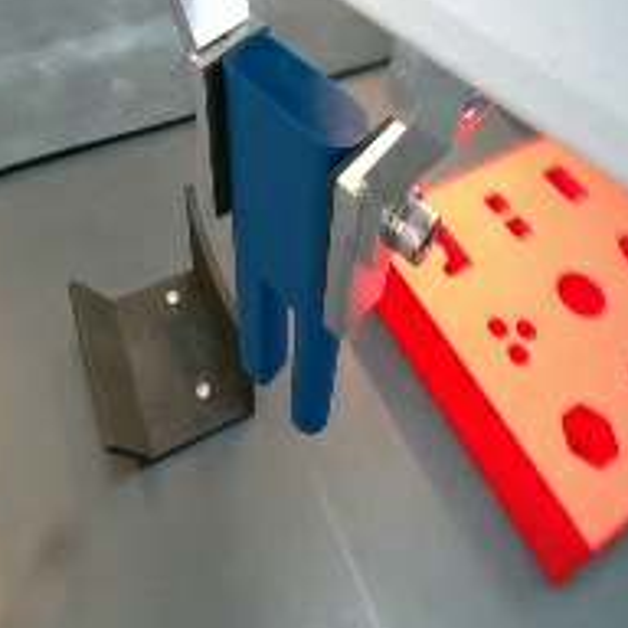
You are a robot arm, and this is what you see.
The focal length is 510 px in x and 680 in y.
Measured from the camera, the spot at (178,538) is 32.6 cm away.
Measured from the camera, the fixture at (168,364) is 38.5 cm away.
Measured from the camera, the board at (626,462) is 33.0 cm away.
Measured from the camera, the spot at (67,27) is 50.3 cm away.
